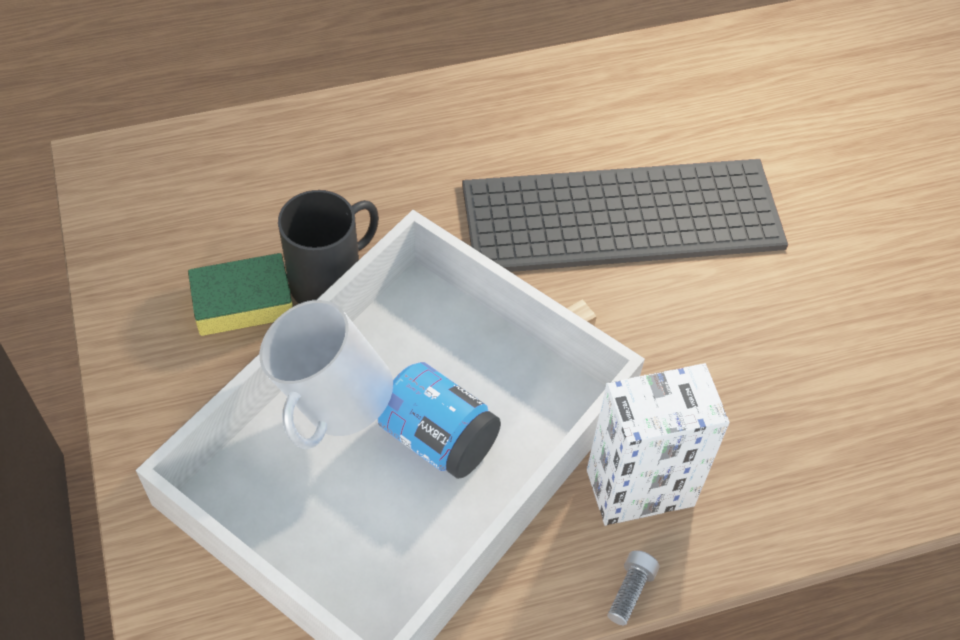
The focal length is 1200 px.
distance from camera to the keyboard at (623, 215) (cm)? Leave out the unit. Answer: 137
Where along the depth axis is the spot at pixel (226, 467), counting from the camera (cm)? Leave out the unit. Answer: 119
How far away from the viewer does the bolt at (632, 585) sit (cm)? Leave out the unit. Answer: 111
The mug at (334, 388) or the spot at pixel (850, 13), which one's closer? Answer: mug at (334, 388)
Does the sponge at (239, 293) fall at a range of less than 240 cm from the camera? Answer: yes
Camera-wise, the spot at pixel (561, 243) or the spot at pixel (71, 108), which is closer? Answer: spot at pixel (561, 243)
